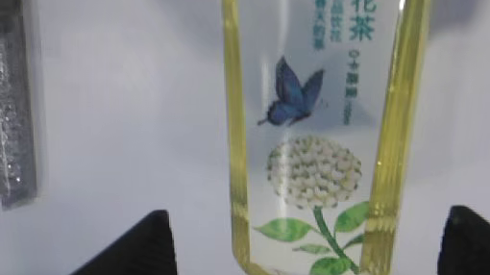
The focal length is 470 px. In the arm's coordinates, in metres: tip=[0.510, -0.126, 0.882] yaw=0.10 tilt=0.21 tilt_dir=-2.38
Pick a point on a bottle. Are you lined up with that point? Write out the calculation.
Bottle: pixel (316, 93)
Where the gripper would land: (315, 171)
Offset right in the picture: about 0.000 m
Offset up in the picture: about 0.025 m
Picture right, in the arm's axes = (cos(yaw), sin(yaw)) = (cos(0.10), sin(0.10)) = (0.995, 0.100)
Picture up, in the arm's axes = (-sin(yaw), cos(yaw)) = (-0.100, 0.995)
Move = offset right * picture right + offset up * picture up = 0.000 * (0.995, 0.100) + 0.025 * (-0.100, 0.995) = (-0.003, 0.025) m
New position = tip + move = (0.510, -0.126) + (-0.003, 0.025) = (0.507, -0.101) m
Length of the move = sqrt((-0.003)^2 + 0.025^2) = 0.025 m
Lined up (within 0.02 m)? 0.025 >= 0.02, so no
